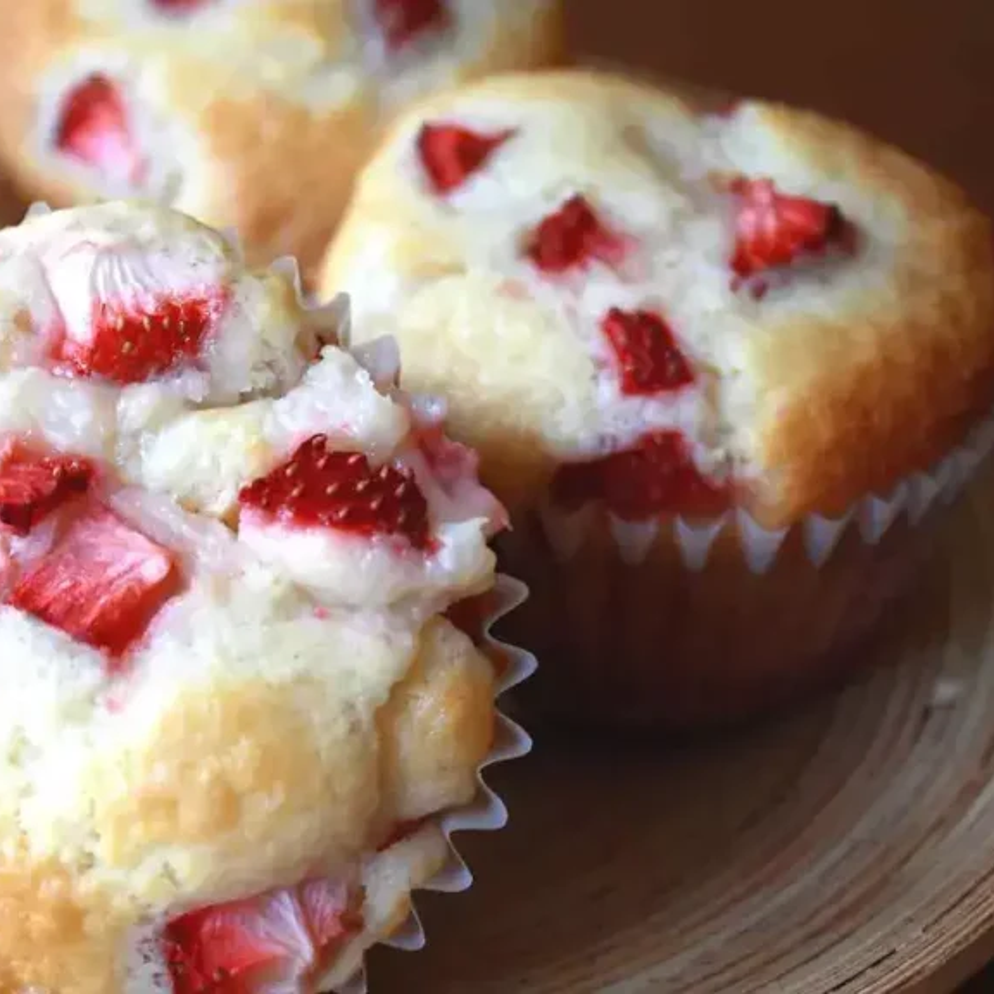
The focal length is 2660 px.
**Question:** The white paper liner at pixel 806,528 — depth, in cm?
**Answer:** 26.7 cm

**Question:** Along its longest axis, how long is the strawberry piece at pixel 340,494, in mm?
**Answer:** 16 mm

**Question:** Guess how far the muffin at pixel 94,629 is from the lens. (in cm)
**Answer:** 22.8 cm

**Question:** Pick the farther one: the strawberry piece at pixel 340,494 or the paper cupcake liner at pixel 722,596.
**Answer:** The paper cupcake liner

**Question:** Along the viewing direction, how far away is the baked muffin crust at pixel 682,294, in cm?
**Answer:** 26.9 cm

